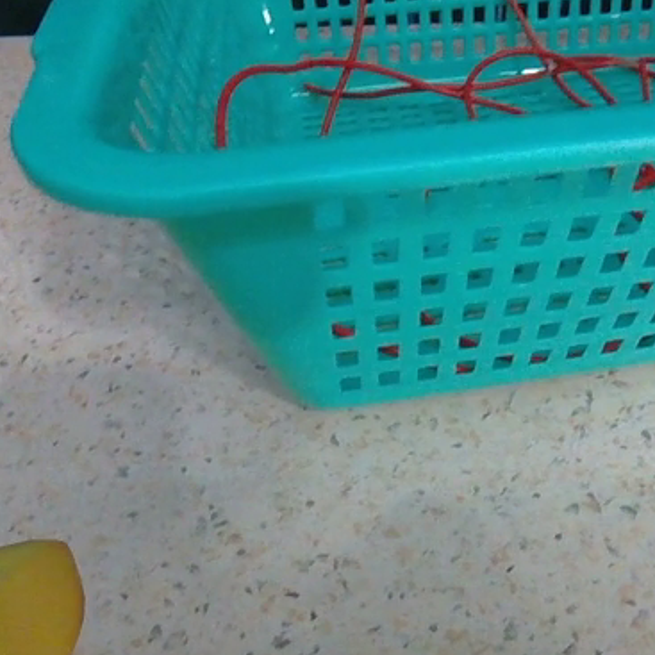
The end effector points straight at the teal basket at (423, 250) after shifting 0.0 centimetres to the right and 2.1 centimetres up.
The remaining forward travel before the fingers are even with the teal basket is 7.2 centimetres.
